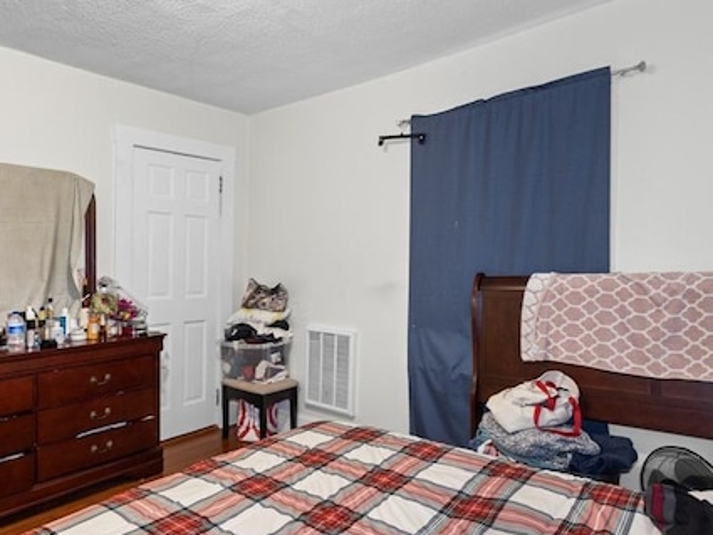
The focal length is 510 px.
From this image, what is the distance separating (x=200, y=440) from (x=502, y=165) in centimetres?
273

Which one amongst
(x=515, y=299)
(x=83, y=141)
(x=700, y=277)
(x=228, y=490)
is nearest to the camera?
(x=228, y=490)

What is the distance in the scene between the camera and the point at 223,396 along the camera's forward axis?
11.9 ft

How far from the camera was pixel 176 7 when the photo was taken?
2296mm

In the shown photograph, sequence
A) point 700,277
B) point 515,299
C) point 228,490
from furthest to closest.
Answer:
point 515,299 → point 700,277 → point 228,490

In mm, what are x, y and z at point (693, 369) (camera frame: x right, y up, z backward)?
(1291, -393, -2118)

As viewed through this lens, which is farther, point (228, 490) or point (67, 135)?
point (67, 135)

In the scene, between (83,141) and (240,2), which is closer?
(240,2)

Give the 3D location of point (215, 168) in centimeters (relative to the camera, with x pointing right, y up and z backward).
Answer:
(-109, 76, -385)

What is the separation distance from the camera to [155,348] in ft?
9.79

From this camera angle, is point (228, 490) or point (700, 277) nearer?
point (228, 490)

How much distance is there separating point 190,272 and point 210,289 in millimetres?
227

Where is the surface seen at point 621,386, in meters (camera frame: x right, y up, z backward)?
(1.10, -0.50, -2.28)

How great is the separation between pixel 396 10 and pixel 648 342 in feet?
5.97

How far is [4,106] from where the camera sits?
2.71 meters

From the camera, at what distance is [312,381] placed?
144 inches

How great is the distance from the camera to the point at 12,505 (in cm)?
235

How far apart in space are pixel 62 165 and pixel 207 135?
1112 millimetres

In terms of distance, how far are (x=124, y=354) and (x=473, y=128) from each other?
7.60ft

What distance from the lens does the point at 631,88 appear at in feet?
7.97

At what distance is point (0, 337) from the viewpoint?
2519 mm

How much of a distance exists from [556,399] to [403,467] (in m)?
0.82

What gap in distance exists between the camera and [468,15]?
2.51m
